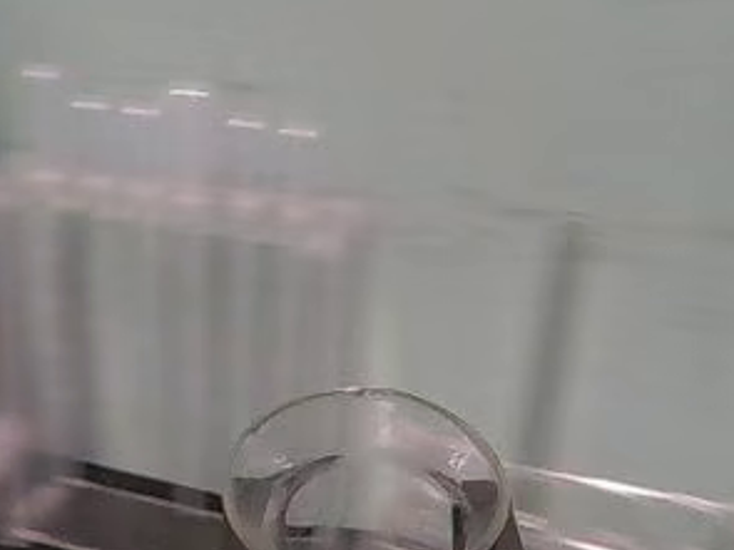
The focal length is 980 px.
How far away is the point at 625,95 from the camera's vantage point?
15.34 inches

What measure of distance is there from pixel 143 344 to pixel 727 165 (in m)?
0.283

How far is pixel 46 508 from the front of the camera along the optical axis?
1.592ft

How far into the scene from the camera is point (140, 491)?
1.686 feet

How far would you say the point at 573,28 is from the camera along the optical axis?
1.265 feet

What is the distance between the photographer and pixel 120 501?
49.9 centimetres

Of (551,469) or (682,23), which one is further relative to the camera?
(551,469)

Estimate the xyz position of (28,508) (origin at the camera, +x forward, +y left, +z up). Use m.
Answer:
(0.476, 0.165, -0.113)

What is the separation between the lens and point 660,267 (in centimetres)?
41.3

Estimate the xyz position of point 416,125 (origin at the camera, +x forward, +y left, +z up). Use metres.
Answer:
(0.418, -0.021, 0.064)

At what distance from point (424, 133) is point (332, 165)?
0.147 feet

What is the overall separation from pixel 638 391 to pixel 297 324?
0.155 meters

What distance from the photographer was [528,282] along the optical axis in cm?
43.1

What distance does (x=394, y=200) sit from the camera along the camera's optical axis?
1.423 ft

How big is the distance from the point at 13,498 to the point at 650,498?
0.964ft

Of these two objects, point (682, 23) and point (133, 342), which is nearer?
point (682, 23)

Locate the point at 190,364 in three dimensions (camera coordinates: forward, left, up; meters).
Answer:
(0.486, 0.088, -0.044)

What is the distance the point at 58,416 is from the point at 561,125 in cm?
27.6

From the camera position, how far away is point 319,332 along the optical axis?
46.3 centimetres

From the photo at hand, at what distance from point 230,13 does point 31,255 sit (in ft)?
0.457
